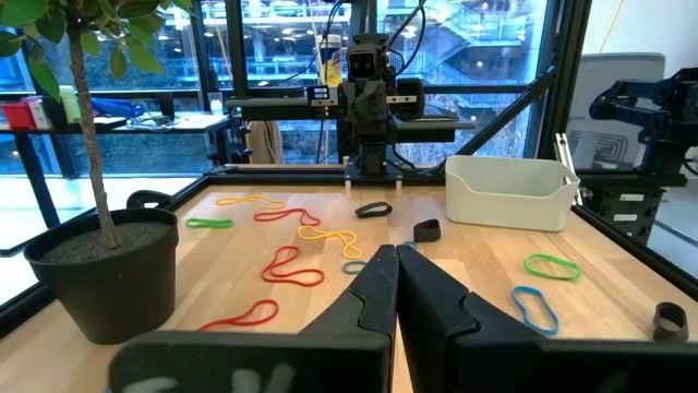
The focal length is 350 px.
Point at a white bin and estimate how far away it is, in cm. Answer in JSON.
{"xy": [513, 181], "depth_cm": 65.1}
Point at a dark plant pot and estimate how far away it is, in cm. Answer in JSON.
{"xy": [115, 290], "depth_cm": 30.2}
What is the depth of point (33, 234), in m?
2.50
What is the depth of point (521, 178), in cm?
64.4
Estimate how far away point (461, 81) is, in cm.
304.2
